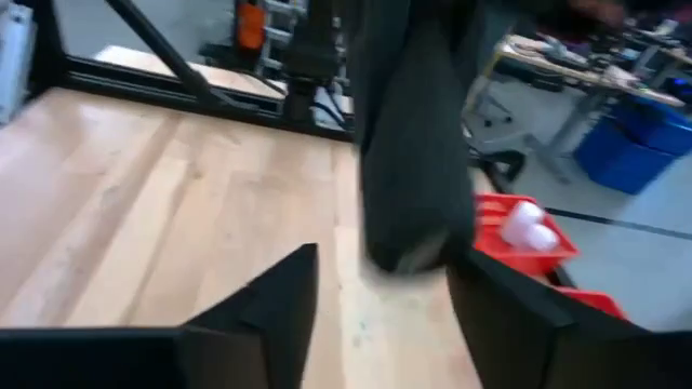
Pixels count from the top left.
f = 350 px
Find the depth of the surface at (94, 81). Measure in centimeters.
51.5

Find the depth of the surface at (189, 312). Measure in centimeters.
31.5

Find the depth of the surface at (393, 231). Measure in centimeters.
8.6

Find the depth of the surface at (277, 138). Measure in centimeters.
56.3

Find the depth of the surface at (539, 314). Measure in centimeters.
6.2

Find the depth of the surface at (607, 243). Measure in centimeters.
221.8

